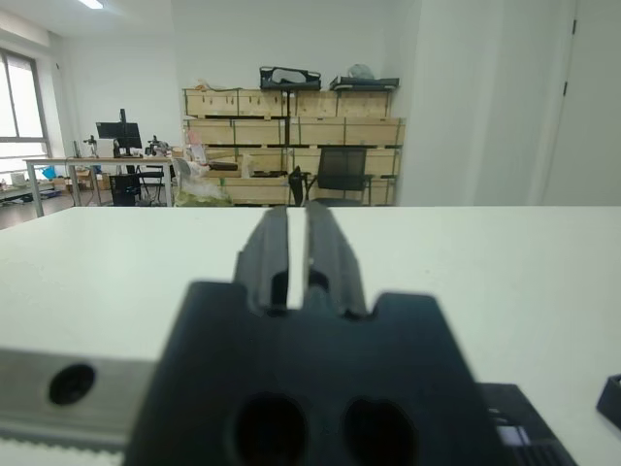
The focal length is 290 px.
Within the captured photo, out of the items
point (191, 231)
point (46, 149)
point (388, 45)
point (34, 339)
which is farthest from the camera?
point (46, 149)

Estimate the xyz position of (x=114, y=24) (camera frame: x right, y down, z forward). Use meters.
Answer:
(-2.193, -2.563, 3.438)

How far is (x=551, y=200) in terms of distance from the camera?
229.3 centimetres

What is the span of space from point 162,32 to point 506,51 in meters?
3.613

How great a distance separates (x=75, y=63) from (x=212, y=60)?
2174 mm

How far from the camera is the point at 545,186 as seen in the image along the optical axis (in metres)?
2.356

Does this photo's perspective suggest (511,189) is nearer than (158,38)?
Yes

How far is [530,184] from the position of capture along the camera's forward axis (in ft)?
7.897

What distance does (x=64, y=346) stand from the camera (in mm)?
195

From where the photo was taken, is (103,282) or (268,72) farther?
(268,72)

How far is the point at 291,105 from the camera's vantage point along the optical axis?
2.621 meters

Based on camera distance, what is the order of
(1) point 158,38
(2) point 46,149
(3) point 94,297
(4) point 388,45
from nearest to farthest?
(3) point 94,297 → (4) point 388,45 → (1) point 158,38 → (2) point 46,149

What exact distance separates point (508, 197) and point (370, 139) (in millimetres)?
1284

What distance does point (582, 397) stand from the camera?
0.494ft

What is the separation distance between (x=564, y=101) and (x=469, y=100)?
0.696 meters

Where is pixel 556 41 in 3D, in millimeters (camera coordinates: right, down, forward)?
(2044, -1503, 2131)

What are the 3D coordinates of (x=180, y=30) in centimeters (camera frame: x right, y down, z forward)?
(-110.6, -200.4, 279.7)

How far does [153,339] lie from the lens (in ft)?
0.664

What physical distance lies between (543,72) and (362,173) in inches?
63.14

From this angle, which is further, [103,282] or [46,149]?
[46,149]

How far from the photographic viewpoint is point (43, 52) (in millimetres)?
3589

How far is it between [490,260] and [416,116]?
241.9 centimetres

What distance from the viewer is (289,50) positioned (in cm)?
280.4
